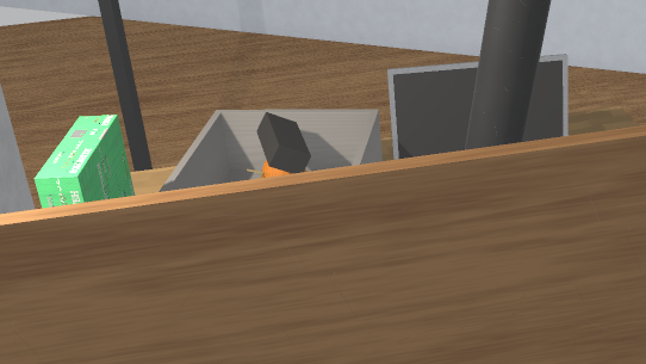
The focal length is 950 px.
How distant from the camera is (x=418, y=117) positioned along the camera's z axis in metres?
1.658

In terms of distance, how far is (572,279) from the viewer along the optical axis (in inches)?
35.45

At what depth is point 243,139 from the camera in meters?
1.754

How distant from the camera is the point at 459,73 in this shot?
1632 mm

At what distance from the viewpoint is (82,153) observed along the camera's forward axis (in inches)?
49.02

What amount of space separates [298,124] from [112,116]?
1.473ft

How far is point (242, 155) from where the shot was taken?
1.772 metres

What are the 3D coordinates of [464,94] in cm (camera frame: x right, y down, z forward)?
(24.6, -15.2, 164.4)

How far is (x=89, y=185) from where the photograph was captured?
1.228 m

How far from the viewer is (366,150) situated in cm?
156.4

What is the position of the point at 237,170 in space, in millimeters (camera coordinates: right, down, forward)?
(-158, -22, 1787)

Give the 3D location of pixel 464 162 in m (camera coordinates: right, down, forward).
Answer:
(0.124, -0.017, 0.827)

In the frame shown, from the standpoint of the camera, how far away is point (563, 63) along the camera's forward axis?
1626 mm
